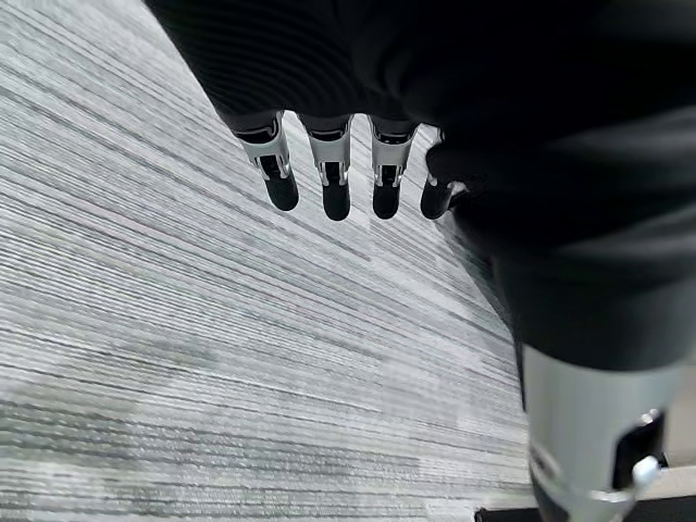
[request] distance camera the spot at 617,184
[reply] It's roughly 0.048 m from the lens.
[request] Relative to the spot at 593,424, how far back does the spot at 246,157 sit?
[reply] 0.408 m behind.
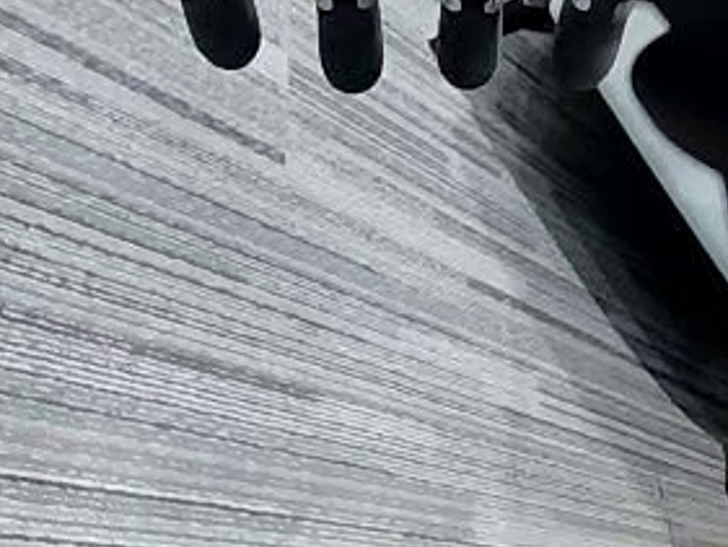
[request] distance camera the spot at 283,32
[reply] It's roughly 0.636 m from the lens.
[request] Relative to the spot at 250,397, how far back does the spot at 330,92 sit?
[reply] 0.179 m behind.
